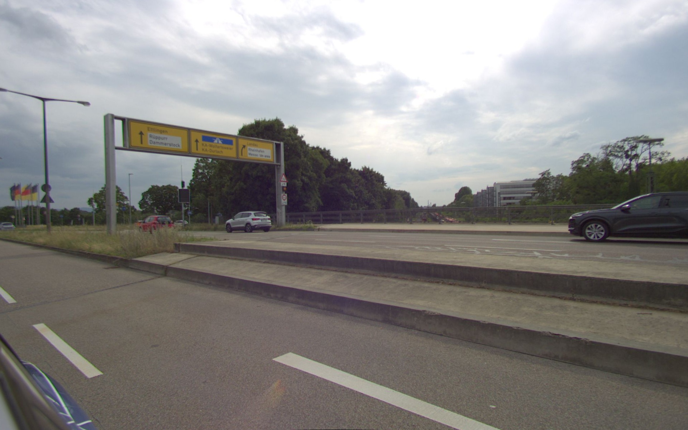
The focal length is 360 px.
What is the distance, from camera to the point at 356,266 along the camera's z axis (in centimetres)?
713

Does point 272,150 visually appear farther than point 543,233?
Yes

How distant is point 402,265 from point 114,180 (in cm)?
1953

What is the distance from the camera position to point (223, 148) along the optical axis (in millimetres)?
25358

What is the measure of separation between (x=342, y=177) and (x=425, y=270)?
50085 mm

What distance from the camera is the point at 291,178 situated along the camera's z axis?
41284mm

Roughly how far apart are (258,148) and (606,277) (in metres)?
25.6

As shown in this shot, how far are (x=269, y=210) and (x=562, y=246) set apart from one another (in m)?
32.3

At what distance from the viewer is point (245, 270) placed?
28.0ft

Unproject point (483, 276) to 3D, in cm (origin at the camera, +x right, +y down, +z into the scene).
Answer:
(222, 93, 549)

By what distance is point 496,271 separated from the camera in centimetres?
541

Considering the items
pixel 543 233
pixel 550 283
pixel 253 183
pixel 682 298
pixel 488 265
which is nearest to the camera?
pixel 682 298

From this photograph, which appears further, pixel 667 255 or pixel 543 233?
pixel 543 233

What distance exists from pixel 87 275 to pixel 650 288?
13688mm

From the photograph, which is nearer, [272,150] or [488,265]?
[488,265]

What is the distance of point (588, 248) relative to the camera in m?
10.5

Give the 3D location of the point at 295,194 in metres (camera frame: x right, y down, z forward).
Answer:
(-5.01, -2.17, 41.47)

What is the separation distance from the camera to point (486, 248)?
1145cm

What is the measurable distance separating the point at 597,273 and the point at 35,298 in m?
10.6

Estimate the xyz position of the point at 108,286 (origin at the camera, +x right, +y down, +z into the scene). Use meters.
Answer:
(-5.81, 1.79, 9.01)

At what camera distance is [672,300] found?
4.10 meters

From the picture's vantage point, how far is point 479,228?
20416 millimetres

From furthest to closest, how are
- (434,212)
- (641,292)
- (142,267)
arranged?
(434,212)
(142,267)
(641,292)
